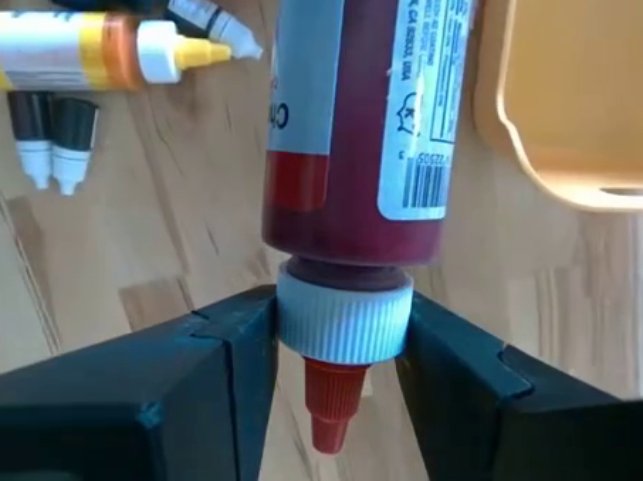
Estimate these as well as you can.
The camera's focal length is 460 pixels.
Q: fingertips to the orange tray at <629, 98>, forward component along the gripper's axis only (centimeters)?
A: The orange tray at <629, 98>: 14.5 cm.
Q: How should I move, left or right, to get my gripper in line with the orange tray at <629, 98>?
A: The answer is right.
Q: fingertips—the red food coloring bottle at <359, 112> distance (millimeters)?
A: My estimate: 54 mm.
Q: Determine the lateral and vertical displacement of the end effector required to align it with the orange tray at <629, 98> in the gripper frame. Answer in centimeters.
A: Shift 15.9 cm to the right and 3.5 cm up.
